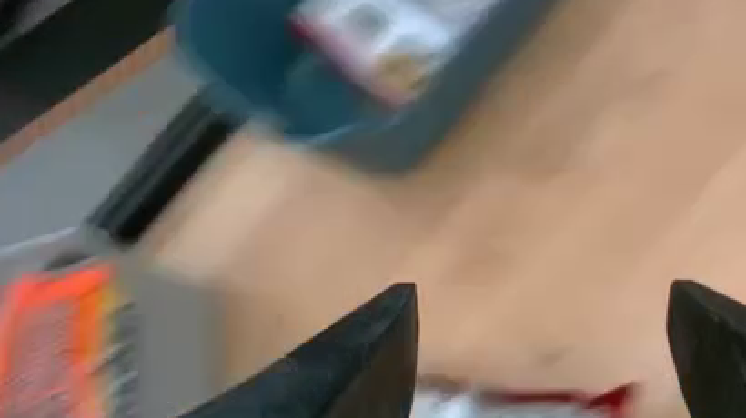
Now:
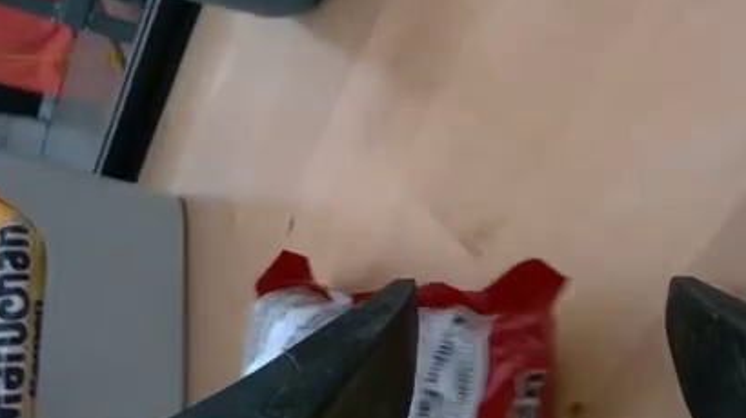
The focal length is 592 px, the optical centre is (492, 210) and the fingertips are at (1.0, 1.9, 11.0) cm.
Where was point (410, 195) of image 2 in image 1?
[497, 323]
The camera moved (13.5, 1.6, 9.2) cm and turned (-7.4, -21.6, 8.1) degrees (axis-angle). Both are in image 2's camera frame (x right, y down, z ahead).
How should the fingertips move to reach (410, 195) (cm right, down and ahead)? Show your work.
Match in image 1: (497, 323)
Lens distortion: small
Corrected for the turn = (497, 323) rotated by (7.4, 21.6, -8.1) degrees = (742, 232)
Shift in x = 742 - 410 = 332 px
Pixels from centre = 742 - 492 = 250 px
Depth = (focal length * move right - pixels from centre * move ahead) / shift = (592 * 13.5 - 250 * 9.2) / 332 = (7992 - 2300) / 332 = 5692 / 332 = 17.1 cm
Right of the camera = (x - centre x) * depth / focal length = (410 - 492) * 17.1 / 592 = -2.4 cm
Down from the camera = (y - centre y) * depth / focal length = (195 - 210) * 17.1 / 592 = -0.4 cm
From the fingertips = (right, down, depth) - fingertips = (-2.4, -0.4, 17.1) - (1.0, 1.9, 11.0) = (-3.4, -2.3, 6.1) cm
Between the fingers? no
